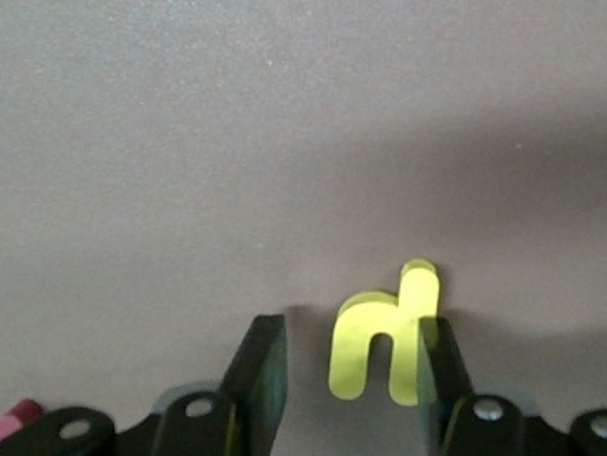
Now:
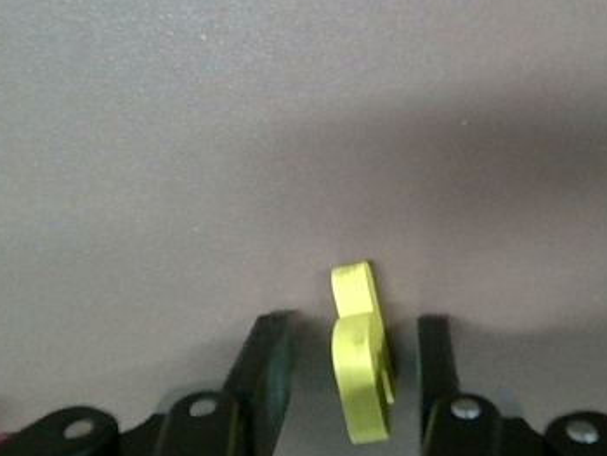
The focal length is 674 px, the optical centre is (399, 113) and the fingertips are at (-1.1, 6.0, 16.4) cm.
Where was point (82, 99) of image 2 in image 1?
[154, 121]
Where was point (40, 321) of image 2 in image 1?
[112, 331]
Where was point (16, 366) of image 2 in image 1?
[88, 373]
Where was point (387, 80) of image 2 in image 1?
[444, 104]
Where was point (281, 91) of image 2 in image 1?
[342, 114]
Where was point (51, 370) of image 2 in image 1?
[121, 377]
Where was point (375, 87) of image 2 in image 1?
[432, 111]
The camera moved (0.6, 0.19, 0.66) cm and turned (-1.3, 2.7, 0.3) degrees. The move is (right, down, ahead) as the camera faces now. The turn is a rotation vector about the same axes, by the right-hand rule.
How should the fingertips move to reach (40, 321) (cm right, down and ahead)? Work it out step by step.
In image 1: (112, 331)
Lens distortion: small
Corrected for the turn = (112, 331) rotated by (1.3, -2.7, -0.3) degrees = (77, 320)
Disparity in x = 77 - 40 = 37 px
Pixels from centre = 77 - 399 = -322 px
Depth = (focal length * move right - pixels from centre * move ahead) / disparity = (674 * 0.6 - (-322) * 0.66) / 37 = (404.4 - (-212.52)) / 37 = 616.92 / 37 = 16.7 cm
Right of the camera = (x - centre x) * depth / focal length = (40 - 399) * 16.7 / 674 = -8.9 cm
Down from the camera = (y - centre y) * depth / focal length = (321 - 113) * 16.7 / 674 = 5.2 cm
Offset = (right, down, depth) - fingertips = (-8.9, 5.2, 16.7) - (-1.1, 6.0, 16.4) = (-7.8, -0.8, 0.3) cm
Between the fingers? no
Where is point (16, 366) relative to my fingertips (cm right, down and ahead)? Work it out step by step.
In image 1: (88, 373)
Lens distortion: small
Corrected for the turn = (88, 373) rotated by (1.3, -2.7, -0.3) degrees = (53, 363)
Disparity in x = 53 - 16 = 37 px
Pixels from centre = 53 - 399 = -346 px
Depth = (focal length * move right - pixels from centre * move ahead) / disparity = (674 * 0.6 - (-346) * 0.66) / 37 = (404.4 - (-228.36)) / 37 = 632.76 / 37 = 17.1 cm
Right of the camera ≈ -9.9 cm
Down from the camera ≈ 6.5 cm
Offset = (right, down, depth) - fingertips = (-9.9, 6.5, 17.1) - (-1.1, 6.0, 16.4) = (-8.8, 0.5, 0.7) cm
Between the fingers? no
